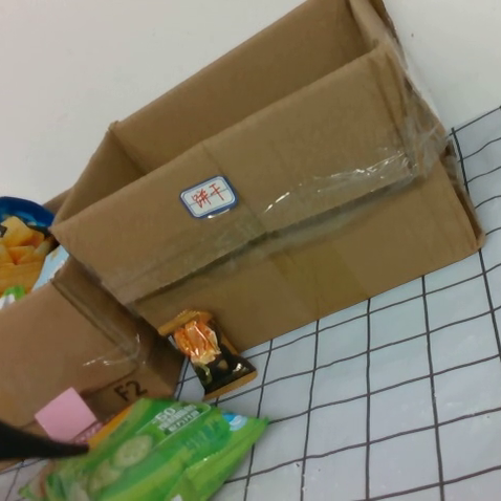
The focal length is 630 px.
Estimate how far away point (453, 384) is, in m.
0.42
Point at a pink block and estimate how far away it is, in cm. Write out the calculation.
Position in the image: (66, 416)
Endpoints: (52, 400), (78, 434)
Span in the image = √((78 − 52)² + (434 − 400)²) = 43 px
Actual span ≈ 3.7 cm
Distance from the camera = focal length × actual span / span in the image = 630 × 3.7 / 43 = 54.2 cm
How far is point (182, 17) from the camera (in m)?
0.58
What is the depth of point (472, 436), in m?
0.39
